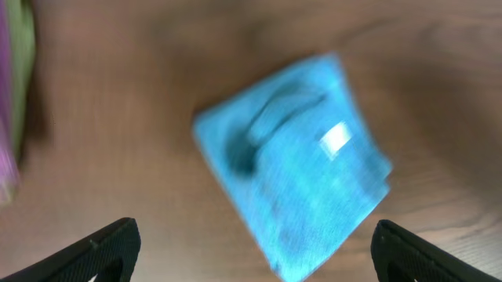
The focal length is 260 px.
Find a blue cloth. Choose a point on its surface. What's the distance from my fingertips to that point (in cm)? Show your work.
Where the fingertips would meet: at (250, 231), depth ~ 9.5 cm
Blue cloth: at (299, 164), depth ~ 24.7 cm
Forward = object depth - fingertip depth = 24.7 - 9.5 = 15.2 cm
Right of the fingertips ~ 4.6 cm
Down from the fingertips ~ -1.2 cm
Total distance = sqrt(forward**2 + right**2 + down**2) = sqrt(15.2**2 + 4.6**2 + (-1.2)**2) = 15.9 cm
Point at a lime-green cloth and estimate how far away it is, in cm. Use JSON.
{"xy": [20, 16], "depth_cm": 19.3}
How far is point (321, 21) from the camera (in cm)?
29.5
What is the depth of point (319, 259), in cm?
24.5
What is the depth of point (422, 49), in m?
0.340
